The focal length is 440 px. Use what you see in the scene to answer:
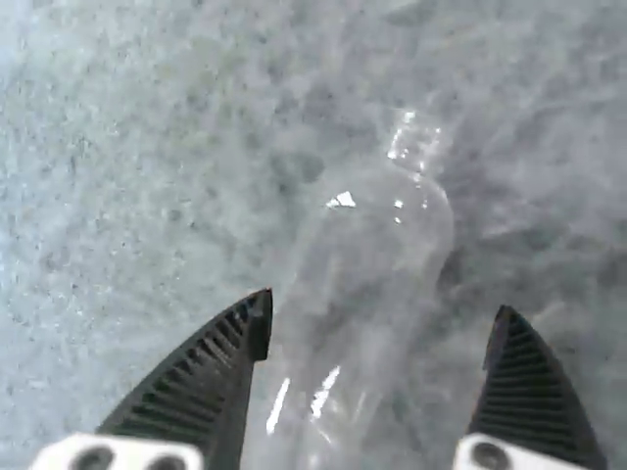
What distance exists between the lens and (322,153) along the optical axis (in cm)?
16.9

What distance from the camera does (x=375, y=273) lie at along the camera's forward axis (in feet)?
0.47

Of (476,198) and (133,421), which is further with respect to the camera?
(476,198)

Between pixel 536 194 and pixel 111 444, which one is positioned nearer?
pixel 111 444

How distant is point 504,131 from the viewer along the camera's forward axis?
143mm

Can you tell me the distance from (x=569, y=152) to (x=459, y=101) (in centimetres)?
3.8

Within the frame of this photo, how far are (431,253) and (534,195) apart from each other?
36 millimetres

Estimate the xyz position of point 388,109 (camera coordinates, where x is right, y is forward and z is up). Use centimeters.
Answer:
(2.4, 15.9, 4.6)

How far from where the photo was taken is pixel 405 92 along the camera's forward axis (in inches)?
6.15

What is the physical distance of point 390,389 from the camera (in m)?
0.15

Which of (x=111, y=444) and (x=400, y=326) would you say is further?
(x=400, y=326)

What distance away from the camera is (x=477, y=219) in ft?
0.48

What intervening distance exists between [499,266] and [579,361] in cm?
3.6

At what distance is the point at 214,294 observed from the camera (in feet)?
0.61

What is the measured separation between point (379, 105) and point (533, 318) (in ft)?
0.29

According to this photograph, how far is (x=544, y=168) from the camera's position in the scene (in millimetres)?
139

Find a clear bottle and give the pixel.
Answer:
[377, 256]

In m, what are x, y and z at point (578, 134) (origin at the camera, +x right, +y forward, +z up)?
(0.078, 0.135, 0.031)
